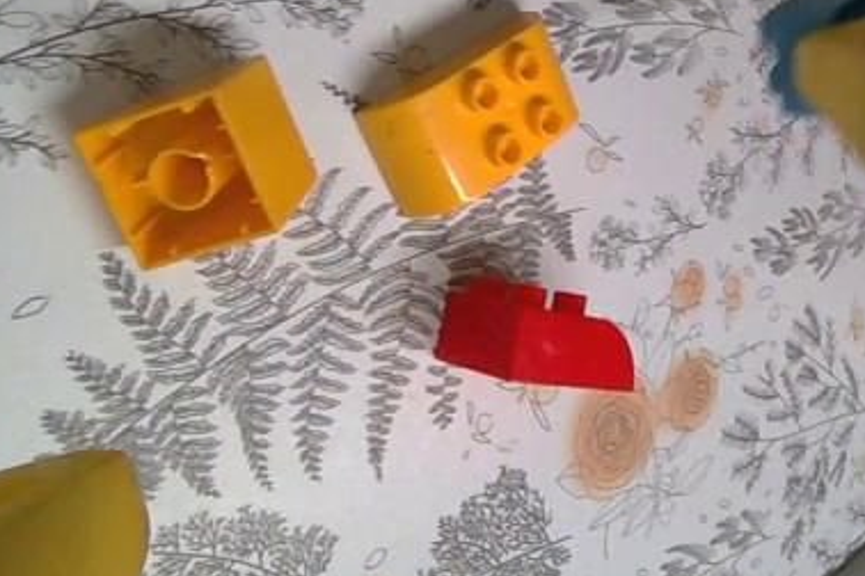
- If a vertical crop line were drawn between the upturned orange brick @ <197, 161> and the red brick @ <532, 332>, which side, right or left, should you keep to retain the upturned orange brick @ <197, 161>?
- Left.
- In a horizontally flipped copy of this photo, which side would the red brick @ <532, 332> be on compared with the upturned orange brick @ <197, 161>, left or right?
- Left.
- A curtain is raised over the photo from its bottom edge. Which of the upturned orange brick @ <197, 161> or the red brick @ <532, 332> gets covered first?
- The red brick.
